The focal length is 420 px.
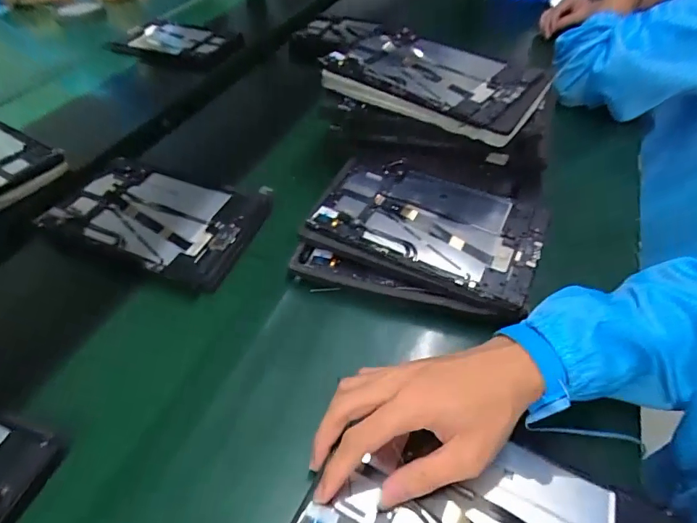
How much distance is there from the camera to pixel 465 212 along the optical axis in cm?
49.5

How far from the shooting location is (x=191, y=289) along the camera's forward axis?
1.504ft

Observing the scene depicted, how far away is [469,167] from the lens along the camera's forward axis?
53.0 centimetres

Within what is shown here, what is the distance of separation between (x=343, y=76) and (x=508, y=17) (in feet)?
2.38

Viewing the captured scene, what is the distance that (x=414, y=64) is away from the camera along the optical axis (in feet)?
1.71

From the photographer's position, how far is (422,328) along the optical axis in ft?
1.51

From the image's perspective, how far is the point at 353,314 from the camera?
46.3 cm

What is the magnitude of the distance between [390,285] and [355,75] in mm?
260

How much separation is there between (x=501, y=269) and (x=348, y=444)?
0.24m

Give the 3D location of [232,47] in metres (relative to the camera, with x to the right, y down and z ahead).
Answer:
(-0.228, -0.420, 0.823)

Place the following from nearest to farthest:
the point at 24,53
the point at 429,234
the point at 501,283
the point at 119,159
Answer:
the point at 501,283
the point at 429,234
the point at 119,159
the point at 24,53

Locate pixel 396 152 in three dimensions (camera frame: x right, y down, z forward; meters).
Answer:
(0.061, -0.138, 0.536)

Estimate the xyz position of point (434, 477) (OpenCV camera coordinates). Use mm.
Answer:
(60, 150, 299)

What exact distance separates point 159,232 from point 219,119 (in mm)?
439

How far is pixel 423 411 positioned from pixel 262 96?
673 millimetres

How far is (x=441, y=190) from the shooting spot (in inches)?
20.49

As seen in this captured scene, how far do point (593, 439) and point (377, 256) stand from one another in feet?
0.82

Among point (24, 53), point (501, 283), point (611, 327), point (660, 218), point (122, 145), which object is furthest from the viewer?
point (24, 53)

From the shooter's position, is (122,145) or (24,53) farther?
(24,53)

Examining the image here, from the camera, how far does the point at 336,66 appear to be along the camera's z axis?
54.8cm

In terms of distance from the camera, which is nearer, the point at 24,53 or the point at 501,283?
the point at 501,283

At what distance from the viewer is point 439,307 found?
437 mm

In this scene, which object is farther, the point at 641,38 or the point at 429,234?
the point at 641,38
